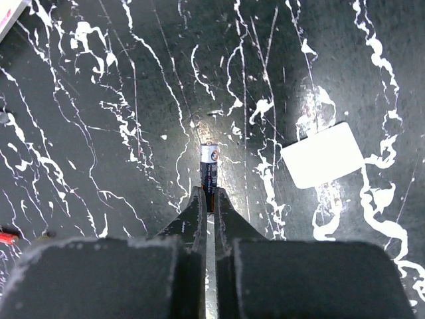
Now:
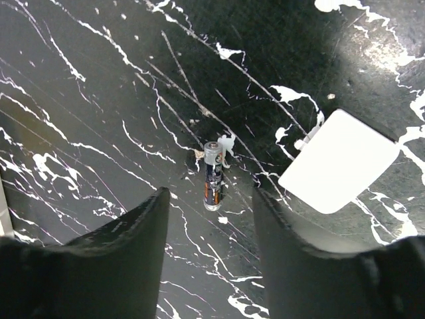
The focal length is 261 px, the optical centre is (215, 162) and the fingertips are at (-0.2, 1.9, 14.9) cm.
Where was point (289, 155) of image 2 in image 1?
[298, 136]
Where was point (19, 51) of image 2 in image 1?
out of view
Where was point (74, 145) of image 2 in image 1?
[134, 37]
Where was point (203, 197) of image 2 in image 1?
[217, 136]
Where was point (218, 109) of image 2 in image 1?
[275, 81]
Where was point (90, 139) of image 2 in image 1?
[155, 41]
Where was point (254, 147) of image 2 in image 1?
[279, 119]
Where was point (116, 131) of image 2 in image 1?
[184, 49]
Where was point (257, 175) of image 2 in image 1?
[268, 140]
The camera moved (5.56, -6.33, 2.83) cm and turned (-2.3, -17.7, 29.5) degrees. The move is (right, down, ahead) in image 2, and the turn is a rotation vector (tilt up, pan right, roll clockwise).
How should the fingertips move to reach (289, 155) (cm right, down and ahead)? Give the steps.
Same point in image 1: (298, 136)
Lens distortion: small
Corrected for the turn = (298, 136) rotated by (2.3, 17.7, -29.5) degrees = (365, 55)
Parallax in y = 55 − 155 = -100 px
Pixels from centre = 55 − 162 = -107 px
Depth = (focal length × move down − pixels from centre × move ahead) / parallax = (261 × (-6.33) − (-107) × 2.83) / (-100) = (-1652.13 − (-302.81)) / (-100) = -1349.32 / (-100) = 13.5 cm
Right of the camera = (x − centre x) × depth / focal length = (289 − 215) × 13.5 / 261 = 3.8 cm
Down from the camera = (y − centre y) × depth / focal length = (155 − 162) × 13.5 / 261 = -0.4 cm
From the fingertips = (right, down, depth) − fingertips = (3.8, -0.4, 13.5) − (-0.2, 1.9, 14.9) = (4.0, -2.3, -1.4) cm
If I closed now, would that point be between the fingertips? no
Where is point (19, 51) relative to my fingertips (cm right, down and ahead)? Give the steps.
Same point in image 1: out of view, so can't triangulate
Depth ≈ 15.3 cm
Right of the camera = (x − centre x) × depth / focal length = (19 − 215) × 15.3 / 261 = -11.5 cm
Down from the camera = (y − centre y) × depth / focal length = (51 − 162) × 15.3 / 261 = -6.5 cm
From the fingertips = (right, down, depth) − fingertips = (-11.5, -6.5, 15.3) − (-0.2, 1.9, 14.9) = (-11.3, -8.4, 0.4) cm
If I closed now, would that point be between the fingertips? no
